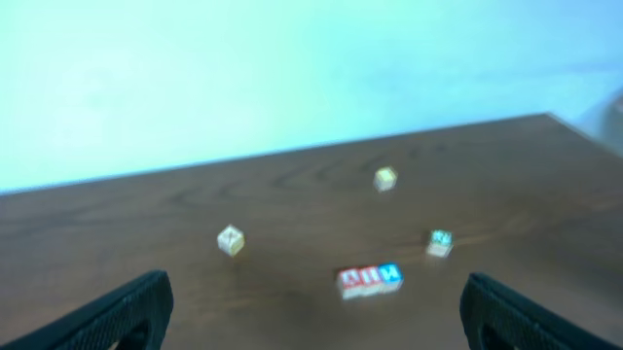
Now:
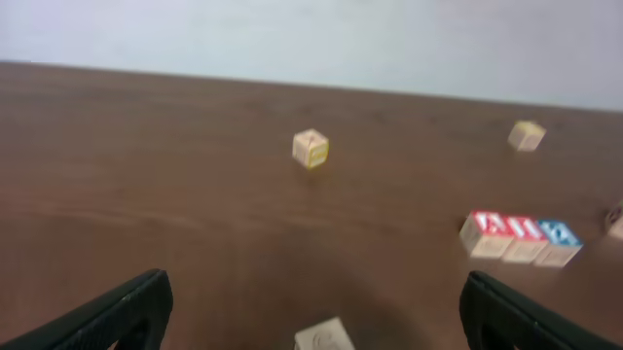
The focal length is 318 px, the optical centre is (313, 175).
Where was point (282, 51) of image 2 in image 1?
[193, 138]
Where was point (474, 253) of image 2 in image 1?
[345, 296]
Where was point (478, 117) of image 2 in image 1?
[355, 161]
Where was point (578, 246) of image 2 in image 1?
[402, 279]
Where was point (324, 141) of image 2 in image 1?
[240, 235]
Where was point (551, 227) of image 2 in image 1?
[385, 270]
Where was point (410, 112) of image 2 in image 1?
[304, 171]
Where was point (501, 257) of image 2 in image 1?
[362, 294]
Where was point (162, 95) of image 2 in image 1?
[99, 208]
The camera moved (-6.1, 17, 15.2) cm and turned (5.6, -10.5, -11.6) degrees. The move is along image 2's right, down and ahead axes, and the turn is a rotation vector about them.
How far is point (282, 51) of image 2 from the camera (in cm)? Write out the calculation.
Match in image 1: (193, 138)
Lens distortion: small
Without the rotation = (193, 138) rotated by (-5.6, 10.5, 11.6) degrees = (263, 154)
Parallax in y = 154 - 51 = 103 px
Pixels from centre = 154 - 175 = -21 px
Depth = (focal length * move down - pixels from centre * move ahead) / parallax = (318 * 17 - (-21) * 15.2) / 103 = (5406 - (-319.2)) / 103 = 5725.2 / 103 = 55.6 cm
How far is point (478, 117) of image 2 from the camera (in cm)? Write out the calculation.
Match in image 1: (355, 161)
Lens distortion: small
Without the rotation = (355, 161) rotated by (-5.6, 10.5, 11.6) degrees = (415, 207)
Parallax in y = 207 - 117 = 90 px
Pixels from centre = 207 - 175 = 32 px
Depth = (focal length * move down - pixels from centre * move ahead) / parallax = (318 * 17 - 32 * 15.2) / 90 = (5406 - 486.4) / 90 = 4919.6 / 90 = 54.7 cm
